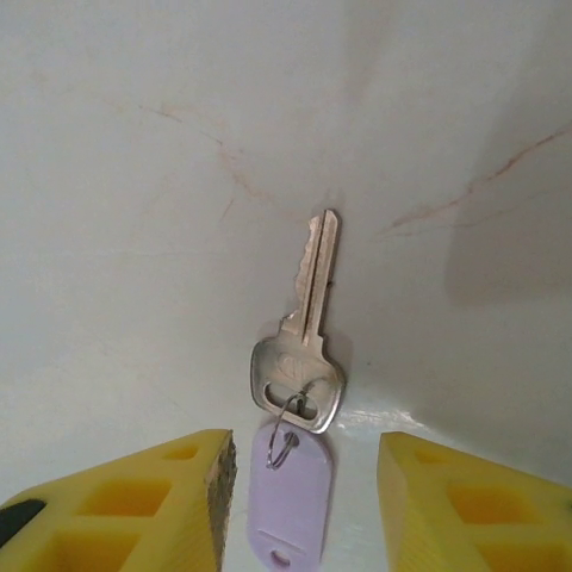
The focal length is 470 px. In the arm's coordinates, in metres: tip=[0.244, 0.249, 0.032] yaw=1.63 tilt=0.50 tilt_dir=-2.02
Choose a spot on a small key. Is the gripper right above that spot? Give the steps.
Small key: at (291, 360)
Going straight down, the gripper lands at: (341, 412)
Gap right in the image ≈ -0.013 m
Gap up in the image ≈ 0.011 m
Image right, in the arm's axes = (cos(yaw), sin(yaw)) = (cos(1.63), sin(1.63)) = (-0.059, 0.998)
Image up, in the arm's axes = (-sin(yaw), cos(yaw)) = (-0.998, -0.059)
Move = gap right × image right + gap up × image up = -0.013 × (-0.059, 0.998) + 0.011 × (-0.998, -0.059) = (-0.010, -0.014) m
Target = tip + move = (0.244, 0.249) + (-0.010, -0.014) = (0.234, 0.235) m
Distance to move = √((-0.010)² + (-0.014)²) = 0.017 m
Lined up (within 0.02 m)? 0.017 < 0.02, so yes
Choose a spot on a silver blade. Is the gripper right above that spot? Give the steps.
Silver blade: at (311, 283)
Going straight down, the gripper lands at: (341, 412)
Gap right in the image ≈ -0.008 m
Gap up in the image ≈ 0.031 m
Image right, in the arm's axes = (cos(yaw), sin(yaw)) = (cos(1.63), sin(1.63)) = (-0.059, 0.998)
Image up, in the arm's axes = (-sin(yaw), cos(yaw)) = (-0.998, -0.059)
Move = gap right × image right + gap up × image up = -0.008 × (-0.059, 0.998) + 0.031 × (-0.998, -0.059) = (-0.030, -0.010) m
Target = tip + move = (0.244, 0.249) + (-0.030, -0.010) = (0.214, 0.239) m
Distance to move = √((-0.030)² + (-0.010)²) = 0.032 m
Lined up (within 0.02 m)? 0.032 ≥ 0.02, so no
